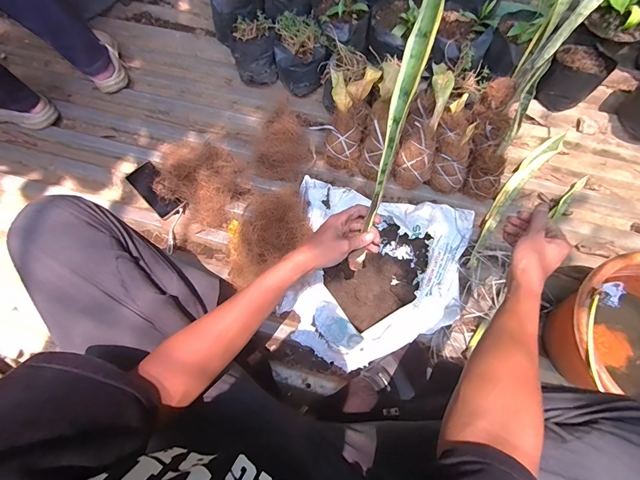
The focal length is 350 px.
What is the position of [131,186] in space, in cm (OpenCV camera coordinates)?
(-47.2, -13.4, 86.6)

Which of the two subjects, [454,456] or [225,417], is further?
[225,417]

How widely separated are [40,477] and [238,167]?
0.684 meters

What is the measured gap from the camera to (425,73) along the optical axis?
81.6 cm

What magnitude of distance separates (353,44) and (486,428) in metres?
0.860

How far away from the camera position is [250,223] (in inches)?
29.81

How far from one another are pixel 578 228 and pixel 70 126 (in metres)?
1.325

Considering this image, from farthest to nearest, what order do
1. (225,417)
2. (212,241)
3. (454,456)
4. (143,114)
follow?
(143,114) > (212,241) > (225,417) > (454,456)

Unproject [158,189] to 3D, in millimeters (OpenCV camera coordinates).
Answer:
(-372, -115, 794)

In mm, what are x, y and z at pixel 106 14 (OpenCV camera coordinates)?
(-653, -689, 1056)

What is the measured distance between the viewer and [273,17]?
0.897 m

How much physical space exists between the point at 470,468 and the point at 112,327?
0.416 m

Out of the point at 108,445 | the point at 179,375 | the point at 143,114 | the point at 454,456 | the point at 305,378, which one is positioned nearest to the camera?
the point at 108,445

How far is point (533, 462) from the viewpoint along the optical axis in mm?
309

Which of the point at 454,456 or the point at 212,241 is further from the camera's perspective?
the point at 212,241

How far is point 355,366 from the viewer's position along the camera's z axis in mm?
667

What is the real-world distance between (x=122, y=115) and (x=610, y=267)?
1.169 meters

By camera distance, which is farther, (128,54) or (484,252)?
(128,54)

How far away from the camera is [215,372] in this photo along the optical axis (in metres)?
0.427

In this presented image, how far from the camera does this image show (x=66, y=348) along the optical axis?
0.401m

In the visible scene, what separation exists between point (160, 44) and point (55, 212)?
0.843m

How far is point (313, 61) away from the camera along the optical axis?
0.854 m

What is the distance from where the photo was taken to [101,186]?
868 millimetres
